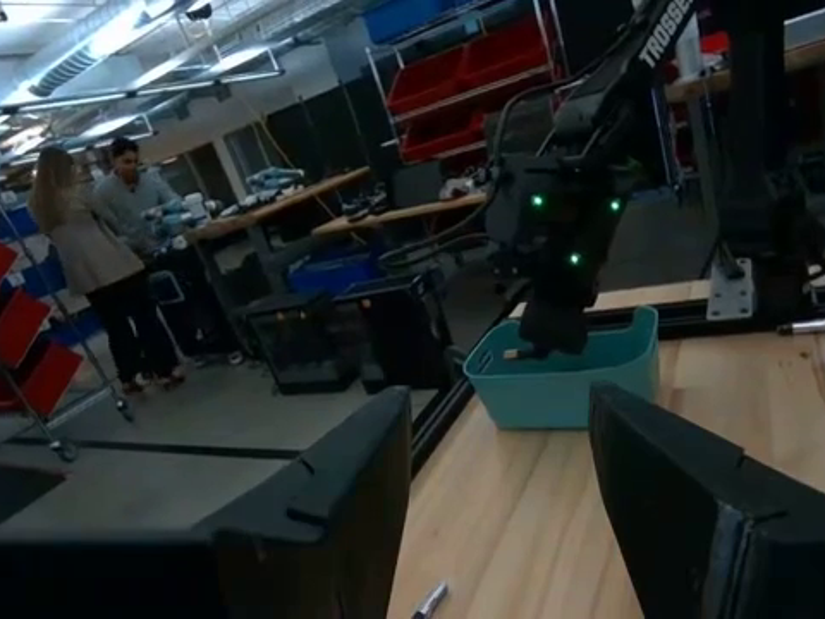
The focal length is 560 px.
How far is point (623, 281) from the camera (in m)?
2.916
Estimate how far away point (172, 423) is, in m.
3.227
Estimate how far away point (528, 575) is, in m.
0.433
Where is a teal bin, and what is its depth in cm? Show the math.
Position in the image: (531, 389)
Endpoints: (471, 382), (657, 363)
Span in the image = sqrt((657 - 471)^2 + (382 - 363)^2) = 187 px
Physical span: about 19.0 cm
Depth = focal length * physical span / span in the image = 560 * 19.0 / 187 = 56.9 cm
